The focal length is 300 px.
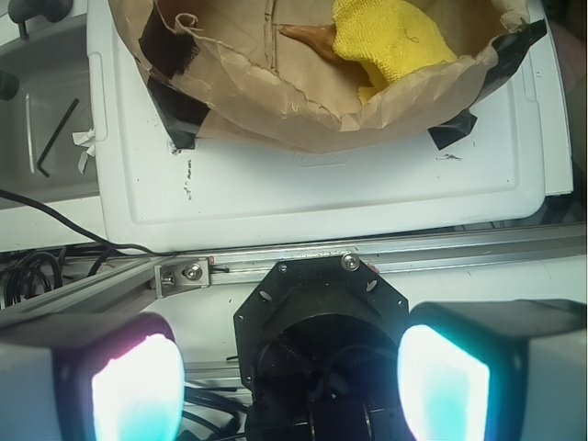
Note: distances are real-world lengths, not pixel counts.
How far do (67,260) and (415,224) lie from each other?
0.331m

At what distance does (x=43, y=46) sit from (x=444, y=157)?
1.458 feet

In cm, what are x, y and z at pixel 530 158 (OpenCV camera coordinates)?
(21.7, -5.8, 24.4)

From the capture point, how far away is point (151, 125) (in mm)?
287

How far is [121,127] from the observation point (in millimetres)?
289

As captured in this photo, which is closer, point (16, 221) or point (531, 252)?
point (531, 252)

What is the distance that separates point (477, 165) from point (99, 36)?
386 millimetres

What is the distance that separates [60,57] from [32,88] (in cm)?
4.7

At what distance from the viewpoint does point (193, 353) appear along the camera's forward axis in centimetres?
26.7

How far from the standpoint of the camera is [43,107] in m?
0.309

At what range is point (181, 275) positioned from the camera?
0.261 meters

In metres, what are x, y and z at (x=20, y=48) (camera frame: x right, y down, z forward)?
(-0.310, -0.212, 0.321)

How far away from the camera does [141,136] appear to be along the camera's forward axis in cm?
28.7

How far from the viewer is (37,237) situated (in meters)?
0.298

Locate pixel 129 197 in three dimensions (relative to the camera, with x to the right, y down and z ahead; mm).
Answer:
(-142, -27, 283)

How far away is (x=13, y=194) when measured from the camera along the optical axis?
0.303m

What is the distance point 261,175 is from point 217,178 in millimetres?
41

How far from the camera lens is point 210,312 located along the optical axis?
269 mm

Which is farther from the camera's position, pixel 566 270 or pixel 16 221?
pixel 16 221

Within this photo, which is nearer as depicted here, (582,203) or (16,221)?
(582,203)

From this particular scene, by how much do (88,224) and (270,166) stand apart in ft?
0.619
